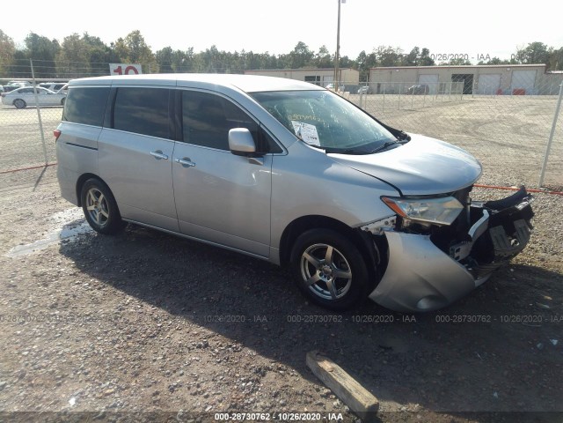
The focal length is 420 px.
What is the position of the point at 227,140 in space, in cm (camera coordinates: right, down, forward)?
(-50, -66, 387)

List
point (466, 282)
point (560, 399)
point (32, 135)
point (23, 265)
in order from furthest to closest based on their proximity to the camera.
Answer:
point (32, 135), point (23, 265), point (466, 282), point (560, 399)

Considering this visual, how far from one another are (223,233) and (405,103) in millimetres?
26588

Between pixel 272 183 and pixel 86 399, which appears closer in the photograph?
pixel 86 399

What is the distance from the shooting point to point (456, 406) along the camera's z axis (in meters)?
2.57

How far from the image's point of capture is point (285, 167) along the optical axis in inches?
137

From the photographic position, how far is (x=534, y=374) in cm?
283

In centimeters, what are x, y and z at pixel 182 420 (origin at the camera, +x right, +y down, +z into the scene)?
(-59, 125, 249)

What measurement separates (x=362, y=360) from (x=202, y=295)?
1.63 metres

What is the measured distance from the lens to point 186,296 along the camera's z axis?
12.8 ft

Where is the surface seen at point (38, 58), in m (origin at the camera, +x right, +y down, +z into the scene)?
(-17.62, -11.06, 30.16)

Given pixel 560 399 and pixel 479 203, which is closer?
pixel 560 399

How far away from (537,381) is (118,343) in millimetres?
2988

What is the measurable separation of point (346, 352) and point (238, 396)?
87cm

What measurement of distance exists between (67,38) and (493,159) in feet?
172

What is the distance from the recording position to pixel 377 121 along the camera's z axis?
4656mm

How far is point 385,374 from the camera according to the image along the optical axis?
287cm

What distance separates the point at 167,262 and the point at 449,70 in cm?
5689

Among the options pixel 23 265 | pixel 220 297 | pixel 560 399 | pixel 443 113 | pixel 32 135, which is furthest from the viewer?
pixel 443 113

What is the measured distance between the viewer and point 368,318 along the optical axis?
3.51m

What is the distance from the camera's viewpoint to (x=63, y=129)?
5312 millimetres

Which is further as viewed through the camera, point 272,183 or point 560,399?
point 272,183

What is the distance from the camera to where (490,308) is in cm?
360
